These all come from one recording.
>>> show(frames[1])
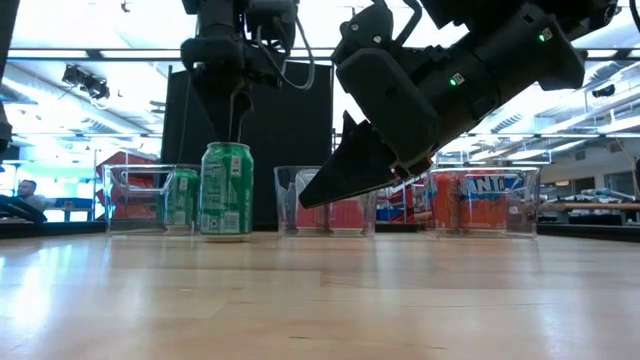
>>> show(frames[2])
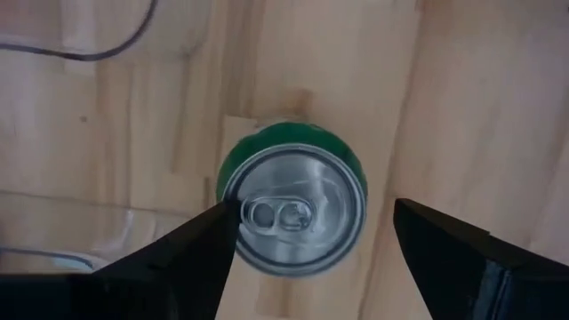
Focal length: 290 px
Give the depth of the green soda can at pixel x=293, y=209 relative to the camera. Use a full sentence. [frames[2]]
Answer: In camera coordinates, the green soda can at pixel x=293, y=209 has a depth of 11.0 centimeters.
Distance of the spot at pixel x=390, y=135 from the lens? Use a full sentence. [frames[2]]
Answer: The distance from the camera to the spot at pixel x=390, y=135 is 22.6 centimeters.
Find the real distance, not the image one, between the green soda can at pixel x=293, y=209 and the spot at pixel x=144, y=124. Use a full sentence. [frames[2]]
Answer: The green soda can at pixel x=293, y=209 and the spot at pixel x=144, y=124 sit about 16.3 centimeters from each other.
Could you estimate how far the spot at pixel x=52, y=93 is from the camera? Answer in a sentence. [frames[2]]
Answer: The camera's distance to the spot at pixel x=52, y=93 comes out to 21.3 centimeters.
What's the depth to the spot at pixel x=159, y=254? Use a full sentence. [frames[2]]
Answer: Measured from the camera, the spot at pixel x=159, y=254 is 6.4 centimeters away.
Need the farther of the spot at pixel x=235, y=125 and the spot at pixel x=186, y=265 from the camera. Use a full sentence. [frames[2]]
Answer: Seen from the camera, of the spot at pixel x=235, y=125 and the spot at pixel x=186, y=265 the further one is the spot at pixel x=235, y=125.
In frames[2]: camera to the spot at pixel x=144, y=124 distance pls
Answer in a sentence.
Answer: The camera's distance to the spot at pixel x=144, y=124 comes out to 22.0 centimeters.
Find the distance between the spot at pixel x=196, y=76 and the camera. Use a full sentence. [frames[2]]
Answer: Seen from the camera, the spot at pixel x=196, y=76 lies at a depth of 21.3 centimeters.
